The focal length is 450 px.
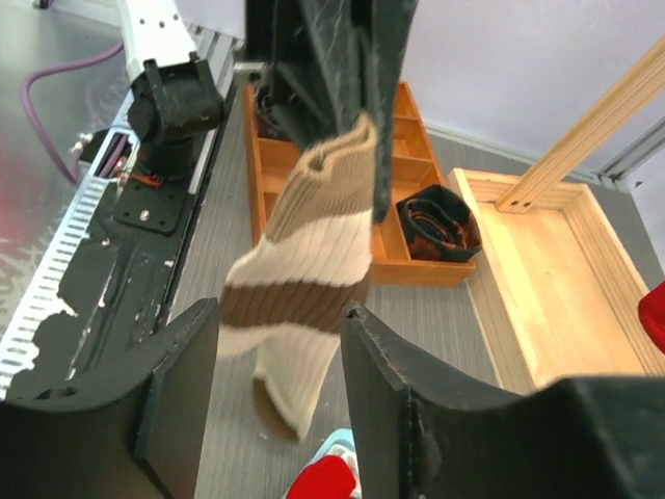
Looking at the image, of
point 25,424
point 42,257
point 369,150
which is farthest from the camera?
point 42,257

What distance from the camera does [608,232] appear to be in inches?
26.55

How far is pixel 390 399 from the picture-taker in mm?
83

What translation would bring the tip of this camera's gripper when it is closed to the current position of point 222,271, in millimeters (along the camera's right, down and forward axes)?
(-105, 5, 348)

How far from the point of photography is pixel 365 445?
109 mm

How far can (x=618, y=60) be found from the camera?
740 mm

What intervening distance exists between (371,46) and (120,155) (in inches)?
18.16

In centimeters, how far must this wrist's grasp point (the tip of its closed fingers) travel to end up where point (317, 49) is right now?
9.2

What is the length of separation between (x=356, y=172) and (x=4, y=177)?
0.490 meters

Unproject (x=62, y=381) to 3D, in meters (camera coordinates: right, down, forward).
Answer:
(-0.241, 0.118, 0.377)

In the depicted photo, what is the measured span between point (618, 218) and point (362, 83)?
2.622ft

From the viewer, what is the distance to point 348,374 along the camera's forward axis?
0.441 ft

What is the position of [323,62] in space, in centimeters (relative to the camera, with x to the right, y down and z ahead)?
(-0.3, -6.6, 16.0)

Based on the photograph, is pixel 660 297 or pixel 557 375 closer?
pixel 660 297

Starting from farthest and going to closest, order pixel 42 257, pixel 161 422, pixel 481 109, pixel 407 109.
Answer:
pixel 481 109
pixel 407 109
pixel 42 257
pixel 161 422

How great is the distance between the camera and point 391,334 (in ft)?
0.369

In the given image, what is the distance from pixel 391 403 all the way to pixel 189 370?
4.8 cm

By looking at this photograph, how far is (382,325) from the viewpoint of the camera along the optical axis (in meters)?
0.119

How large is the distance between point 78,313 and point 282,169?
30.4 centimetres

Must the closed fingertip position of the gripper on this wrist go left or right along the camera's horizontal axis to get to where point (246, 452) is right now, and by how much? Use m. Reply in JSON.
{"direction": "left", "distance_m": 0.060}

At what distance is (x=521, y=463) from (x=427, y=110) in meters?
0.841

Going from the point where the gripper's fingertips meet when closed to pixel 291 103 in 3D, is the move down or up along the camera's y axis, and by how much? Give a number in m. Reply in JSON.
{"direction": "up", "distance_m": 0.086}

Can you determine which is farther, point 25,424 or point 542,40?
point 542,40

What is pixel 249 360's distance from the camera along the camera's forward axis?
449 mm

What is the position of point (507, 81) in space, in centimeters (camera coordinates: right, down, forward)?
(28.7, -27.7, 77.7)

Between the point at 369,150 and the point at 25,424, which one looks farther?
the point at 369,150

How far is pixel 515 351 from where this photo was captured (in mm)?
515
